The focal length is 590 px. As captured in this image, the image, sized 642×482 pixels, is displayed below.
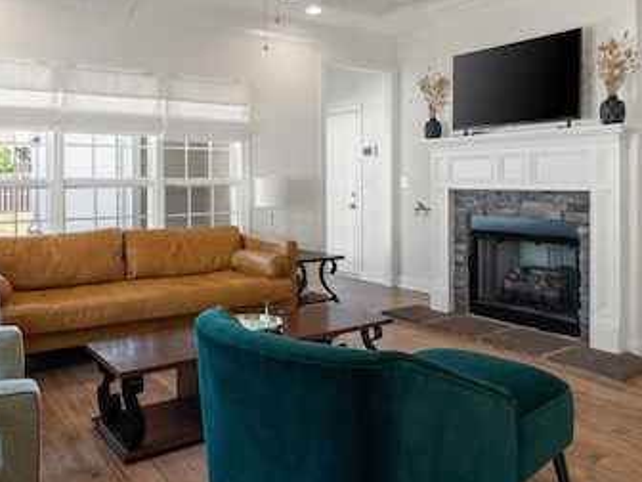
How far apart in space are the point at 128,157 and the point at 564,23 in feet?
11.9

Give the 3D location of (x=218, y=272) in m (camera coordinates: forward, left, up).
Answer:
(4.77, 0.84, -0.24)

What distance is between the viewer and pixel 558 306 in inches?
186

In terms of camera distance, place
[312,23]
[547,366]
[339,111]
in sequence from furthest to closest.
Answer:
[339,111], [312,23], [547,366]

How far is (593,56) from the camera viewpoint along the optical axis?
13.8 ft

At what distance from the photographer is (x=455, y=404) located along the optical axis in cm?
166

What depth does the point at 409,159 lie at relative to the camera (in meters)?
6.40

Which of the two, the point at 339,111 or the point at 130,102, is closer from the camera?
the point at 130,102

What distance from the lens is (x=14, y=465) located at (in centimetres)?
167

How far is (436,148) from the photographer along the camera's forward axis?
5.28 meters

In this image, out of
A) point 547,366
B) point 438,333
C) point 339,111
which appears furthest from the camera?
point 339,111

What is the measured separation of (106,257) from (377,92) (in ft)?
12.3

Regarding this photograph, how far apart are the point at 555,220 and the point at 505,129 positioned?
831mm

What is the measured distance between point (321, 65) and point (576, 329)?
10.9 feet

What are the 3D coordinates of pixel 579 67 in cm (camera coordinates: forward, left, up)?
(423, -186, 126)

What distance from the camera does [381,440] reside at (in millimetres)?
1482

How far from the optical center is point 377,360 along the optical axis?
144 cm

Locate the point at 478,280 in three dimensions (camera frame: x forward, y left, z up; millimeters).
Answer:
(5205, -1345, -312)

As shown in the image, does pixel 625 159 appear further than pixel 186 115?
No

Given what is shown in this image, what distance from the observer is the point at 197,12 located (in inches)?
195

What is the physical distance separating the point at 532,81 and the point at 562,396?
2888mm

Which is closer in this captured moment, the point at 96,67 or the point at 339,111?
the point at 96,67

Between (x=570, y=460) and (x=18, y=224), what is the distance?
3990mm
